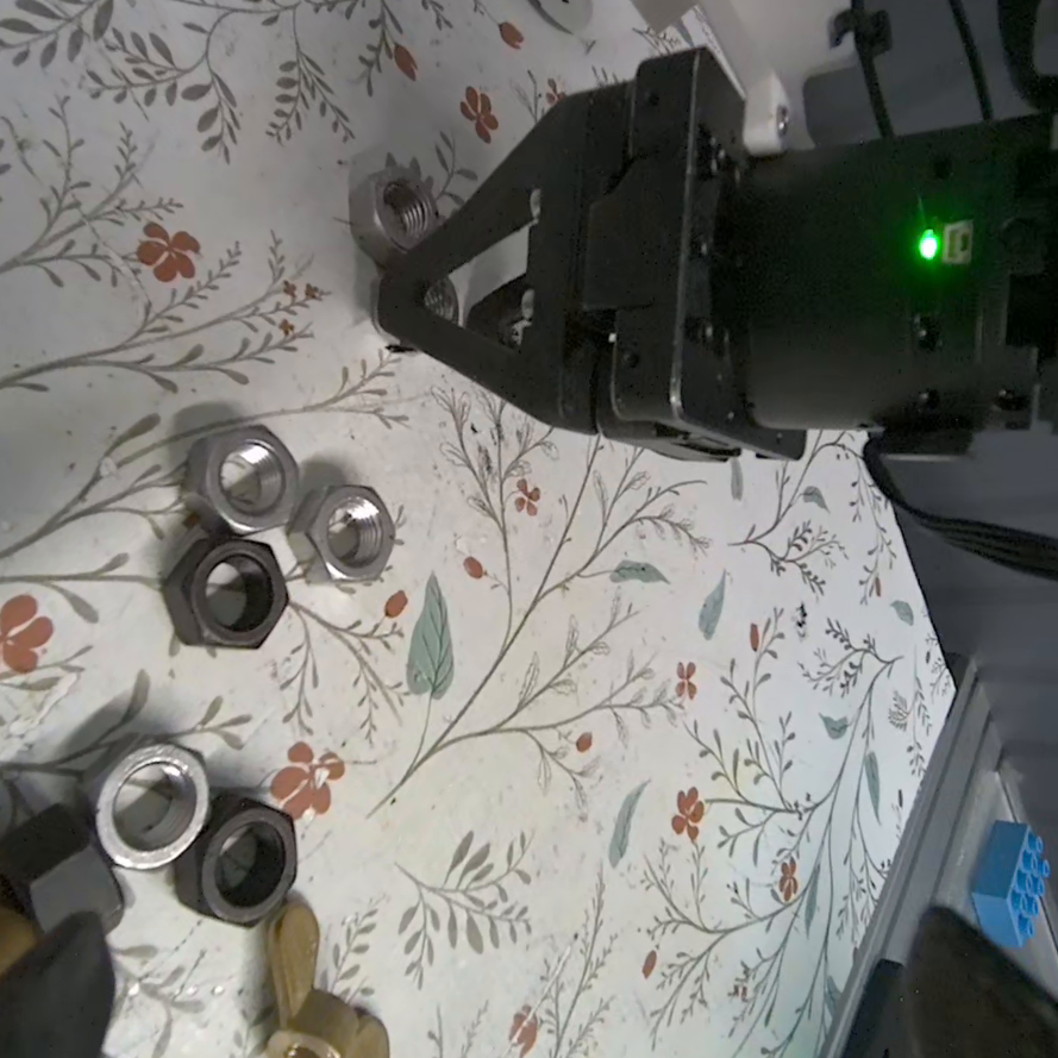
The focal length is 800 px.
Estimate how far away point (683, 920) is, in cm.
29.5
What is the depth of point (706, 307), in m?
0.16
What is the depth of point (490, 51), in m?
0.28
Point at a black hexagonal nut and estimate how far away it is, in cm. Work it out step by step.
Position in the image: (240, 553)
Edge pixels: (162, 592), (287, 592)
Span in the image = 287 − 162 = 125 px
Physical span ≈ 2.7 cm
Distance from the camera = focal length × physical span ÷ span in the image = 800 × 2.7 ÷ 125 = 17.3 cm
